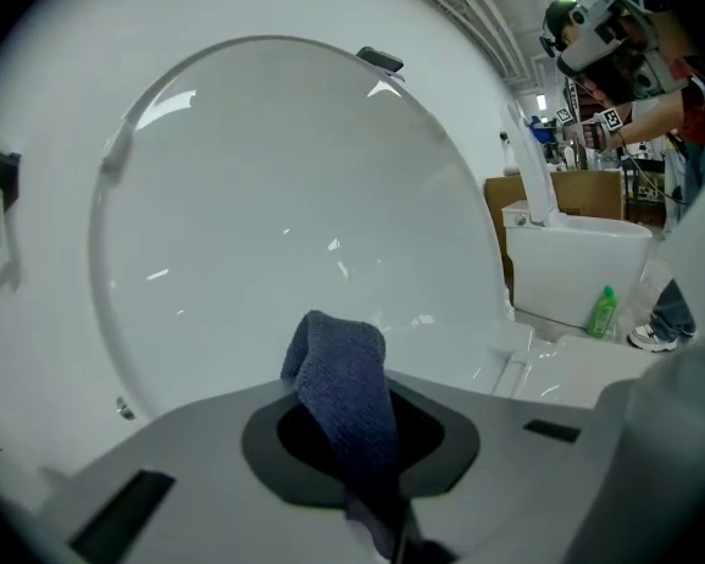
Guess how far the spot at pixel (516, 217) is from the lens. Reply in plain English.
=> From the viewpoint of this photo, the spot at pixel (516, 217) is 59.8 cm away.
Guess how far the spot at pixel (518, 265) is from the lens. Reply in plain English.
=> From the viewpoint of this photo, the spot at pixel (518, 265) is 67.4 cm away.
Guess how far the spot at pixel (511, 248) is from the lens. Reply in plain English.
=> From the viewpoint of this photo, the spot at pixel (511, 248) is 67.8 cm away.
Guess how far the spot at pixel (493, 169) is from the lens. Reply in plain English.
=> From the viewpoint of this photo, the spot at pixel (493, 169) is 101.3 cm away.
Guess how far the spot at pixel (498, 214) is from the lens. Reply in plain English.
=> From the viewpoint of this photo, the spot at pixel (498, 214) is 94.1 cm away.
